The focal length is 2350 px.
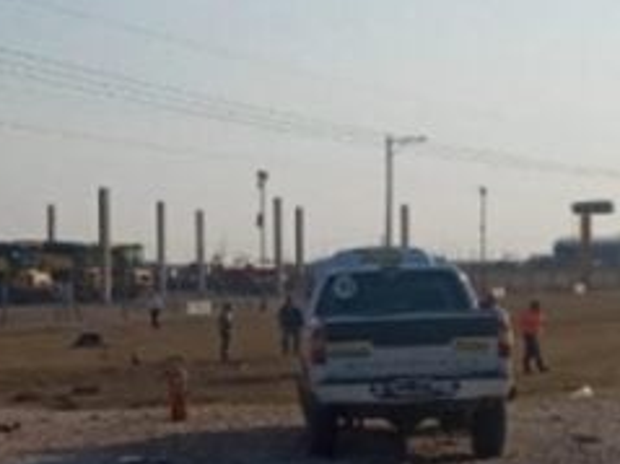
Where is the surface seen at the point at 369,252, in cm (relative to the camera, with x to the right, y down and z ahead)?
(62, 22, 2437)

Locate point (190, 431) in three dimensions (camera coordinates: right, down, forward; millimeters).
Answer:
(-1280, 2143, 25200)

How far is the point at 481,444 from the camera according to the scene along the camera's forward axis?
2198cm

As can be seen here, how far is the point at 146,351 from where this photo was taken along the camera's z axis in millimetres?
53927

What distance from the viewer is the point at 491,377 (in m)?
21.6

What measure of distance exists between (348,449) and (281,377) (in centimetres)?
1762

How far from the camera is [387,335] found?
21.6m

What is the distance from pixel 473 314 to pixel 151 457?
3303 mm

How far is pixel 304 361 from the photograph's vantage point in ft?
73.9

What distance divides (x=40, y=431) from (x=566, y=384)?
14.0 metres

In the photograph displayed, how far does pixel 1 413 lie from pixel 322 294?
7.55 meters

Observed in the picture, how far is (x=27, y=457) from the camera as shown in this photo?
2204cm

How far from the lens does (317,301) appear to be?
23221mm

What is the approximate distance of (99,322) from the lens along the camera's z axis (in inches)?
3008

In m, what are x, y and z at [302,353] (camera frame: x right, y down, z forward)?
(-0.08, 1.19, 23.03)

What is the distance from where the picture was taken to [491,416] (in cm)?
2184
